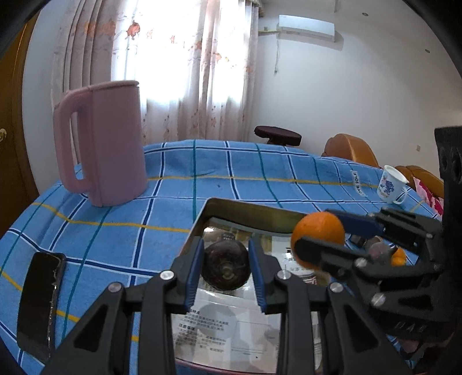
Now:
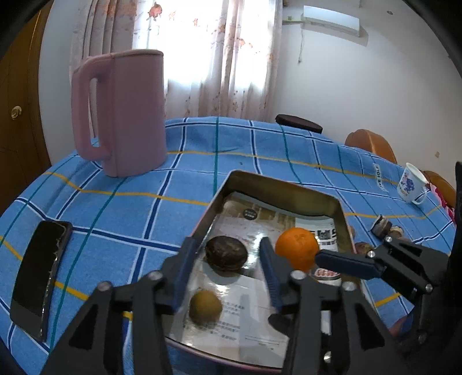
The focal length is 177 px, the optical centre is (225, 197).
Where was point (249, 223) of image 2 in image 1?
hidden
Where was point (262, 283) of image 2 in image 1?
[242, 299]
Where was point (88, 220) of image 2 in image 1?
[80, 251]
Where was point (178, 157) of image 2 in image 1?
[158, 184]
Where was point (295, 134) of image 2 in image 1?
[270, 151]
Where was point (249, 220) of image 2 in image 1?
hidden
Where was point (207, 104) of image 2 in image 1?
[186, 122]
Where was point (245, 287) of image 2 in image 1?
[227, 305]
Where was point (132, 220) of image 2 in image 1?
[121, 250]
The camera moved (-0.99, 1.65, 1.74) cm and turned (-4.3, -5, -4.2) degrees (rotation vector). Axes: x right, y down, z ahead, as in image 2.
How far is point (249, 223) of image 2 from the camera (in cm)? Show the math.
Match in image 1: hidden, so can't triangulate
Depth ≈ 21.0 cm
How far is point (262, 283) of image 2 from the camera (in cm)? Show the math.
Match in image 1: (242, 299)
Lens distortion: too large to triangulate
Depth ≈ 14.8 cm
